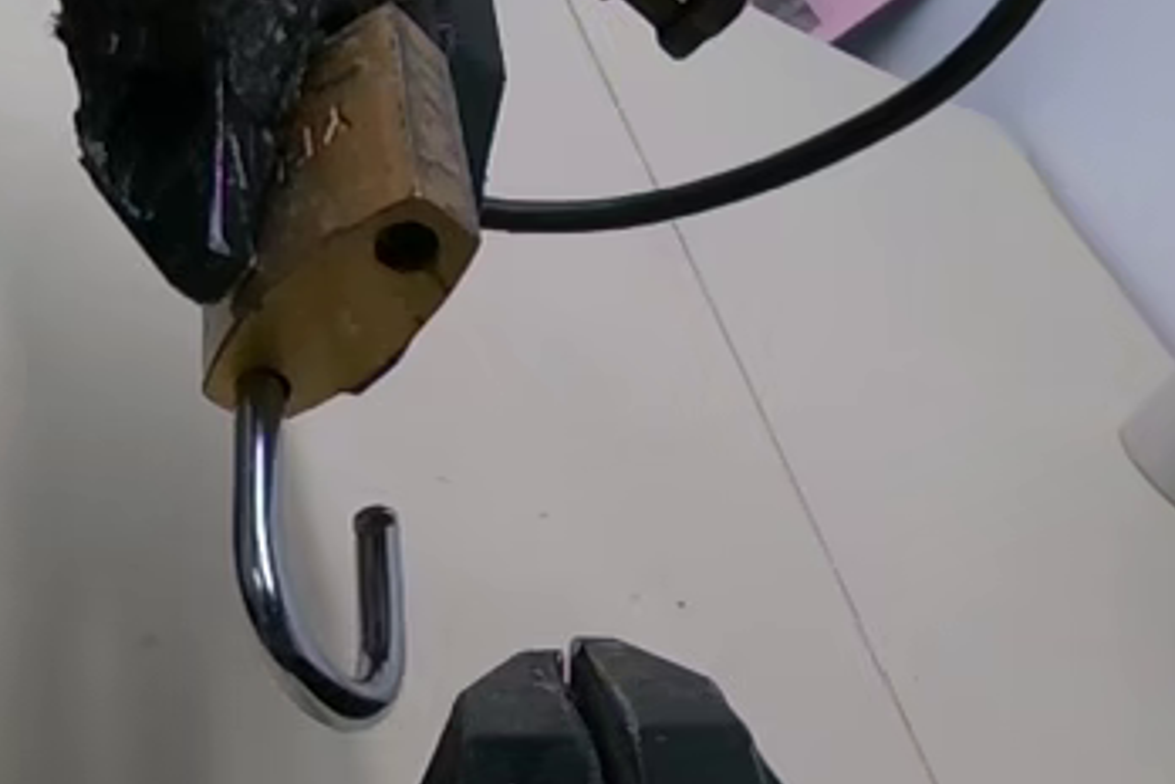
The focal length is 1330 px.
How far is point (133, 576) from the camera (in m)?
0.278
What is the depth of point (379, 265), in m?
0.100
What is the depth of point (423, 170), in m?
0.099
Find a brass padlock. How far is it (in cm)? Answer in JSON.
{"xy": [366, 248], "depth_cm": 9.9}
